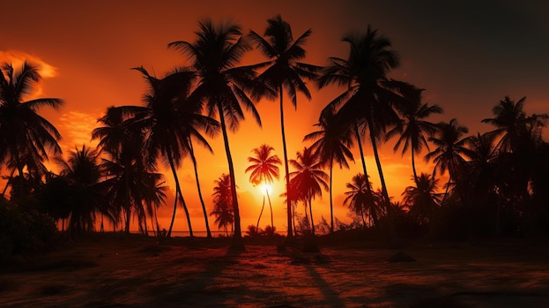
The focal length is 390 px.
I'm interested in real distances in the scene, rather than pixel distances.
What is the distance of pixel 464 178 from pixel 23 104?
3668 cm

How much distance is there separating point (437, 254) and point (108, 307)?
15.6 m

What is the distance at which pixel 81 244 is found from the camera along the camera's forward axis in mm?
28751

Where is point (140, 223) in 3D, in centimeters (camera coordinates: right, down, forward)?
(-1637, 850, 4764)

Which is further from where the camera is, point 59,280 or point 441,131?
point 441,131

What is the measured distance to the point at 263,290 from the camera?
866cm

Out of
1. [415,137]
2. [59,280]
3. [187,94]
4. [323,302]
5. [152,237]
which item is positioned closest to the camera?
[323,302]

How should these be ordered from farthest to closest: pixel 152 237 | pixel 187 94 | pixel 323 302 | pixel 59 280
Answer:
pixel 152 237 > pixel 187 94 > pixel 59 280 > pixel 323 302

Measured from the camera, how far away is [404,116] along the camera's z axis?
34606 millimetres

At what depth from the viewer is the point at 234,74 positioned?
75.9 feet

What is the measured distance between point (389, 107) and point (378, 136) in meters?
2.61

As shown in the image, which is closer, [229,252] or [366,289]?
[366,289]

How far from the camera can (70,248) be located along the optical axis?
23393 mm

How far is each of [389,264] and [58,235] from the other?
18135 mm

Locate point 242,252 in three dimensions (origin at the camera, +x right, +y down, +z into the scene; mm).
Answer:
(-1650, 5131, 20280)

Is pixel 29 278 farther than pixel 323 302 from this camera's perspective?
Yes

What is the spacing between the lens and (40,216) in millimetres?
19737

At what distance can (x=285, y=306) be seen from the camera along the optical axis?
6.80 m

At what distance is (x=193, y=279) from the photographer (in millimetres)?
10521

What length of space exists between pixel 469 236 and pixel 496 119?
10.0 m

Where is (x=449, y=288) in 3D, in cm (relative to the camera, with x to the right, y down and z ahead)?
(360, 275, 801)

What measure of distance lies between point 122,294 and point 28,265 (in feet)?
29.4

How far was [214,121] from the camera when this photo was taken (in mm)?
27401
